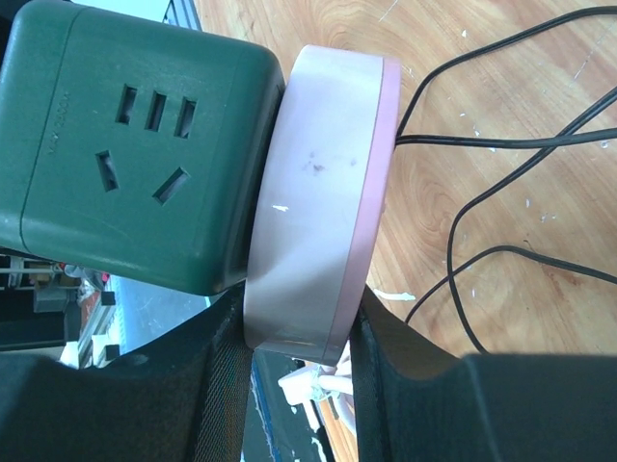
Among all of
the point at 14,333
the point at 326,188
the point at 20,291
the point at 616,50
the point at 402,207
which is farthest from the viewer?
the point at 20,291

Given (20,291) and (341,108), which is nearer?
(341,108)

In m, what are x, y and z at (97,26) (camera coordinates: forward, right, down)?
(0.086, -0.043, -0.042)

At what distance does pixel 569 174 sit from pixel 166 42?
0.179 m

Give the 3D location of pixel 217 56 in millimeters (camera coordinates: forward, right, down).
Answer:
(85, -19, -36)

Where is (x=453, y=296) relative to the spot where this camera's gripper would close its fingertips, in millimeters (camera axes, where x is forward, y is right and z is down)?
(78, 82, 18)

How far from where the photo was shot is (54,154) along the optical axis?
0.272 ft

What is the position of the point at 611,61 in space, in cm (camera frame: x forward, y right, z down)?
(17.4, 13.2, -7.4)

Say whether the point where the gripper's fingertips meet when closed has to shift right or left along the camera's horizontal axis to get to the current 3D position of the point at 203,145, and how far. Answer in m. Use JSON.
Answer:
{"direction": "left", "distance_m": 0.020}

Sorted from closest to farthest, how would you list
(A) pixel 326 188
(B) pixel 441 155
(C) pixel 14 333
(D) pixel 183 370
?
1. (D) pixel 183 370
2. (A) pixel 326 188
3. (B) pixel 441 155
4. (C) pixel 14 333

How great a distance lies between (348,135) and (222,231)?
1.36 inches

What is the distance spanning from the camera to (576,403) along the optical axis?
31 millimetres

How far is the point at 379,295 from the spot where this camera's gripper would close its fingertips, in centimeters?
13.5

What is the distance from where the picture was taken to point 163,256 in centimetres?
8.2

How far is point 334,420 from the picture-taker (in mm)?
301

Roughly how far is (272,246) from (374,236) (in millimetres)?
23

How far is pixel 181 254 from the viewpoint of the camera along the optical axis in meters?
0.082

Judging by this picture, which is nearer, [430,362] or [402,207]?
[430,362]

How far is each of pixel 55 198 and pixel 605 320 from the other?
0.201 meters

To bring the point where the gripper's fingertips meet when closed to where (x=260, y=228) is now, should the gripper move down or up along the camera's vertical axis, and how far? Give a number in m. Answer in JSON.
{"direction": "up", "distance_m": 0.019}

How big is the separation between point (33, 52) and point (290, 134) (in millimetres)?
55

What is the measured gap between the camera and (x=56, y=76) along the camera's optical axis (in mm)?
85

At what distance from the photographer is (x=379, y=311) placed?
106 mm

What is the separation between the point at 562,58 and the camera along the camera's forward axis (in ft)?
0.623

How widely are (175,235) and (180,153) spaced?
1.6 centimetres

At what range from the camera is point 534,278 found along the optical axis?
19.4cm
